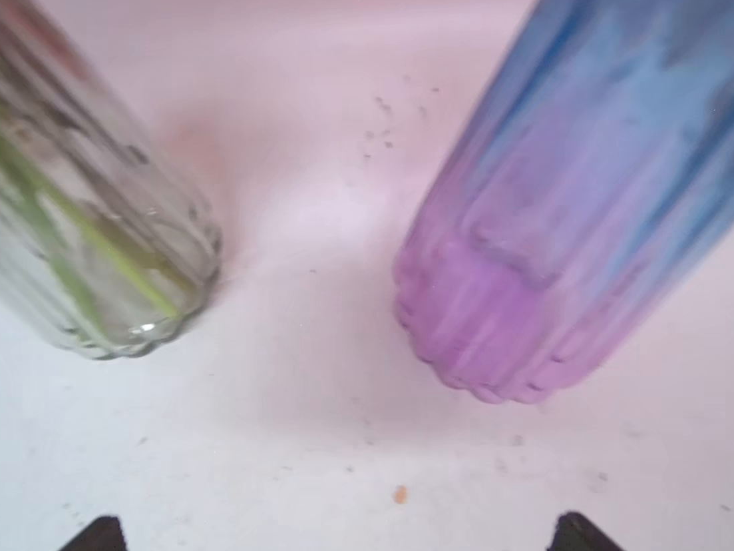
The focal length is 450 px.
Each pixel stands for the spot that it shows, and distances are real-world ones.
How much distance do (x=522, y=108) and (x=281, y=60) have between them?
0.249 meters

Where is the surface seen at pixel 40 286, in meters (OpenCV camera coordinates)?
(-0.137, 0.005, 0.178)

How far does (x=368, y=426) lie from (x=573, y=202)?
0.483ft

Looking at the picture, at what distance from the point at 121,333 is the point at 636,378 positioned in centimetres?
26.5

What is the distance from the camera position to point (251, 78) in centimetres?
31.6

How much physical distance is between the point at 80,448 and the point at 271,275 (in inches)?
5.05

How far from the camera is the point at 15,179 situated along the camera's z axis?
0.457ft

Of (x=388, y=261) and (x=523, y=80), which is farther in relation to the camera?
(x=388, y=261)

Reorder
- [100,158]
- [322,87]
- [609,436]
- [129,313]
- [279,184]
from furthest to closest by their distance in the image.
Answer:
[322,87] → [279,184] → [609,436] → [129,313] → [100,158]

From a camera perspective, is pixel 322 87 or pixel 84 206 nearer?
pixel 84 206

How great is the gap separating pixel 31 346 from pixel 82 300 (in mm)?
79

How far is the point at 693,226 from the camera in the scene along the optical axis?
0.390ft

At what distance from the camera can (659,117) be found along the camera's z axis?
0.100 metres

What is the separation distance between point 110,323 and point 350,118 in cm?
19.0

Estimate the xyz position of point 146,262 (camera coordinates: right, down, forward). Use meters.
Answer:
(-0.098, -0.005, 0.192)

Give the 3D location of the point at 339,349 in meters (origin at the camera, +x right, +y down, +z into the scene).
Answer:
(-0.016, 0.038, 0.241)

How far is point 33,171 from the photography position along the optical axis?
13.9cm

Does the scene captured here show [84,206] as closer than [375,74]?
Yes

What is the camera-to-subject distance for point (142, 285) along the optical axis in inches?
7.82

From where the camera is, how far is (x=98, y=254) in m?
0.174

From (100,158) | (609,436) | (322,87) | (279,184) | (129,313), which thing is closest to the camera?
(100,158)

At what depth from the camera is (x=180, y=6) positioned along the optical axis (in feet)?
1.130

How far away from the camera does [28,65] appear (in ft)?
0.418
